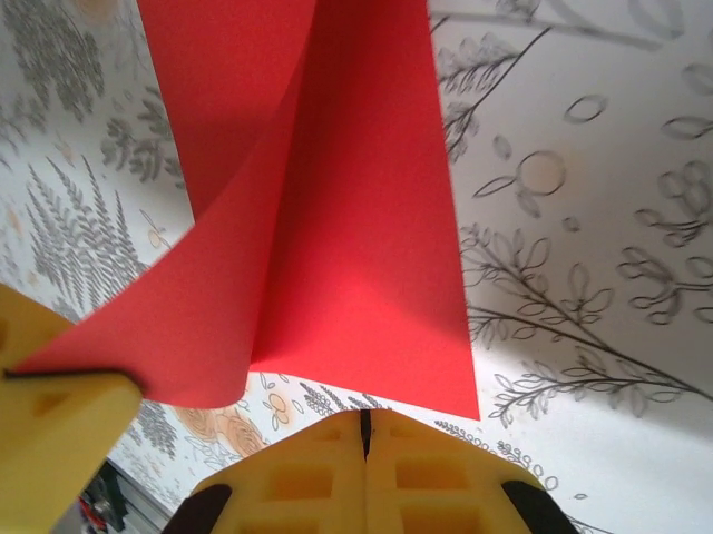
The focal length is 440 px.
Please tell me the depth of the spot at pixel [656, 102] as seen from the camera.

about 2.8 in

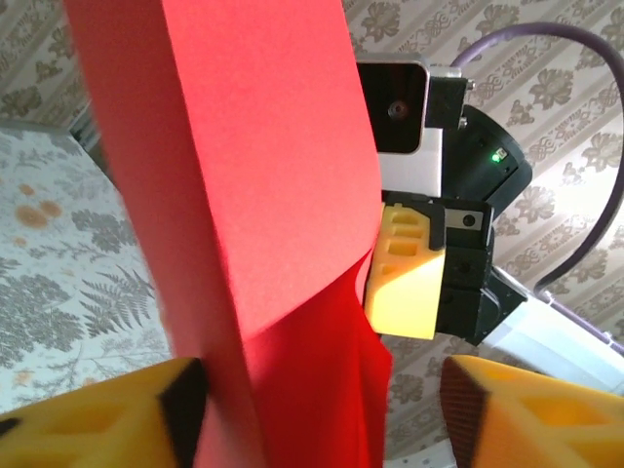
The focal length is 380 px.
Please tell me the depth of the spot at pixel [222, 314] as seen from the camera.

about 3.0 in

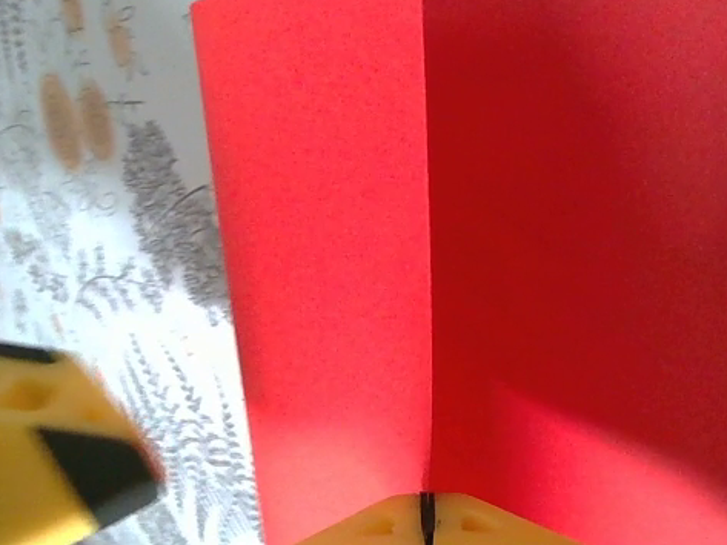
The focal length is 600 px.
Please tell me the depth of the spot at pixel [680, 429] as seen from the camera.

about 3.4 in

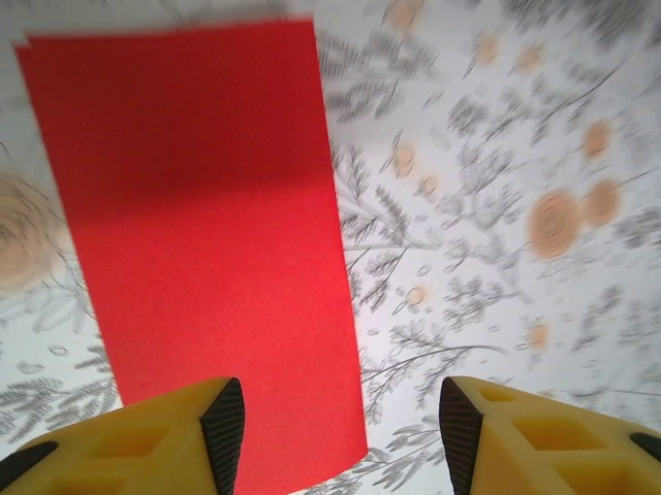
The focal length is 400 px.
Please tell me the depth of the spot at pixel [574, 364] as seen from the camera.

about 10.1 in

